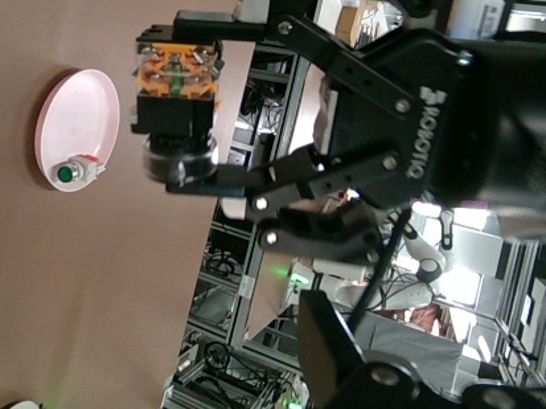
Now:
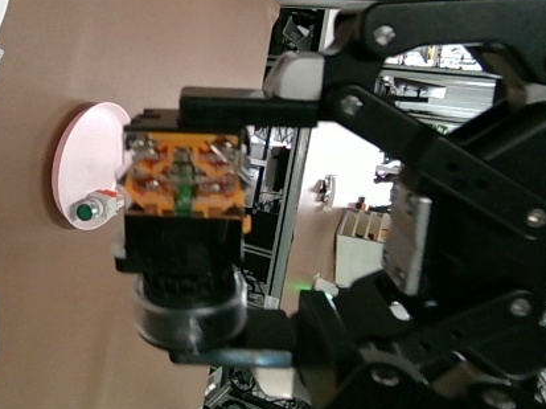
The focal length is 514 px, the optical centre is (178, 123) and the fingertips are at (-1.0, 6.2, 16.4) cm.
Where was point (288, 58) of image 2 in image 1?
out of view
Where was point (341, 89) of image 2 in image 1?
[279, 16]
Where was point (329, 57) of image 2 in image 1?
out of view
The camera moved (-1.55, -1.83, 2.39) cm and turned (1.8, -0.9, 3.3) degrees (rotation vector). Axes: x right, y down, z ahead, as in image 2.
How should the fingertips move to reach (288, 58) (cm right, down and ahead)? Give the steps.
Match in image 1: out of view, so can't triangulate
Depth by eye ≈ 16.6 cm
Right of the camera = (x - centre x) × depth / focal length = (288 - 178) × 16.6 / 514 = 3.6 cm
Down from the camera = (y - centre y) × depth / focal length = (58 - 123) × 16.6 / 514 = -2.1 cm
From the fingertips = (right, down, depth) - fingertips = (3.6, -2.1, 16.6) - (-1.0, 6.2, 16.4) = (4.6, -8.3, 0.2) cm
Would closing now pinch that exact spot? no
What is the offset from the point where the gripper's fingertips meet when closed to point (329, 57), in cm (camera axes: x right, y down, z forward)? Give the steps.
Match in image 1: out of view, so can't triangulate
Depth by eye ≈ 16.2 cm
Right of the camera = (x - centre x) × depth / focal length = (329 - 178) × 16.2 / 514 = 4.8 cm
Down from the camera = (y - centre y) × depth / focal length = (57 - 123) × 16.2 / 514 = -2.1 cm
From the fingertips = (right, down, depth) - fingertips = (4.8, -2.1, 16.2) - (-1.0, 6.2, 16.4) = (5.8, -8.3, -0.2) cm
Would closing now pinch that exact spot? no
